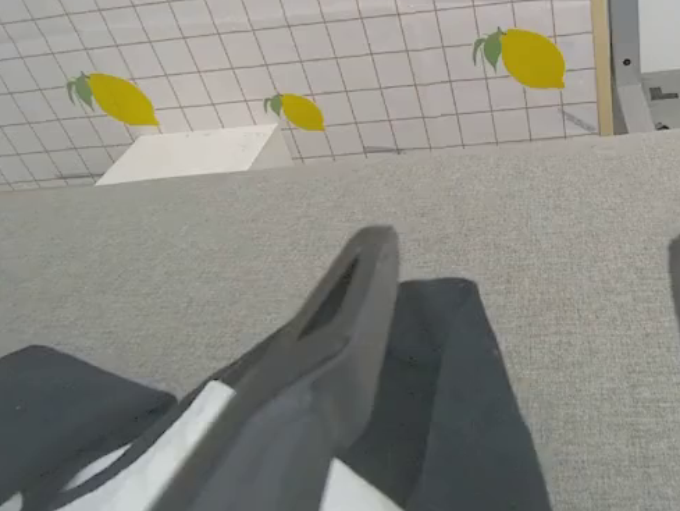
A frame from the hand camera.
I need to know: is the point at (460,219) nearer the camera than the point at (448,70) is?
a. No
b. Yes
b
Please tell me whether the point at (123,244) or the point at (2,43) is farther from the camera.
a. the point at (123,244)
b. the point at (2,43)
b
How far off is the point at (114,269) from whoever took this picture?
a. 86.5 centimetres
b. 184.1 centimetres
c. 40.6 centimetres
c
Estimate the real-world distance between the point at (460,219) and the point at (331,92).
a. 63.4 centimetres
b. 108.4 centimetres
a
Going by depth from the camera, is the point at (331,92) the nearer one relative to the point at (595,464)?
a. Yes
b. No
b
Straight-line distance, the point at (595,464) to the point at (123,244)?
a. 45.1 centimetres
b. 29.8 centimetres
b
